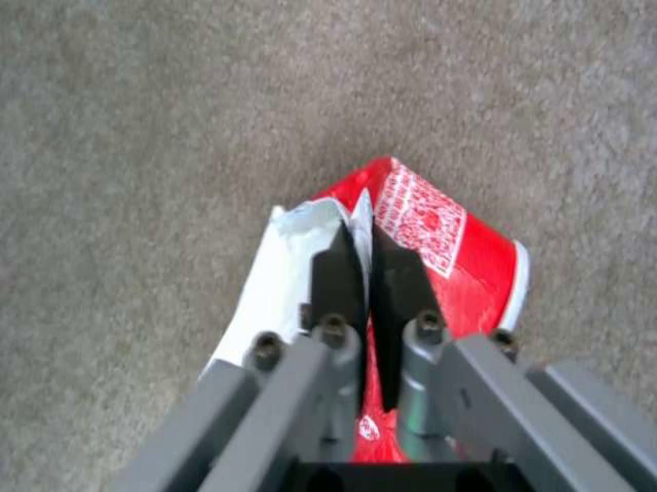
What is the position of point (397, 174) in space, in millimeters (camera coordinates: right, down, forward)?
(29, -24, 142)

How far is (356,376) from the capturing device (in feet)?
0.28

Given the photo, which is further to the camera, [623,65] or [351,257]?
[623,65]

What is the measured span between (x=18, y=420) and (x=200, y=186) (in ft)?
0.45

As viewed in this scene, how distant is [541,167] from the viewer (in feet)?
0.49

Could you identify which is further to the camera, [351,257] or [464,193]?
[464,193]

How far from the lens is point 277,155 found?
161 millimetres

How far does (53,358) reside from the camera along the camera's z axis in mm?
174

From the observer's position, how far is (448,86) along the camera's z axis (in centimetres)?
15.2

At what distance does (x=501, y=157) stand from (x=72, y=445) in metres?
0.24

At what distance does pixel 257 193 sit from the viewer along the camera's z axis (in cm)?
16.2

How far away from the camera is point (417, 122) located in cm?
15.4

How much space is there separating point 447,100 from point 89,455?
0.23 metres

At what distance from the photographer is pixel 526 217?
150 millimetres

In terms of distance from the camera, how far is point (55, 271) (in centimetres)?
17.3

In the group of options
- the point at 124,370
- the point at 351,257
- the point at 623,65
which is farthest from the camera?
the point at 124,370

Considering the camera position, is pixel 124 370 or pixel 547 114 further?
pixel 124 370

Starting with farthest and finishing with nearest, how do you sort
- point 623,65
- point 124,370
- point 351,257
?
point 124,370 → point 623,65 → point 351,257

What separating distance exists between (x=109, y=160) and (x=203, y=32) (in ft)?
0.23

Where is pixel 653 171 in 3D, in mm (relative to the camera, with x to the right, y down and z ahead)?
(142, -25, 145)

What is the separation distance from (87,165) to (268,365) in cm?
15.0

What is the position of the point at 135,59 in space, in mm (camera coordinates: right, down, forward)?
(-98, -72, 167)

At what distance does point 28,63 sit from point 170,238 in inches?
4.07
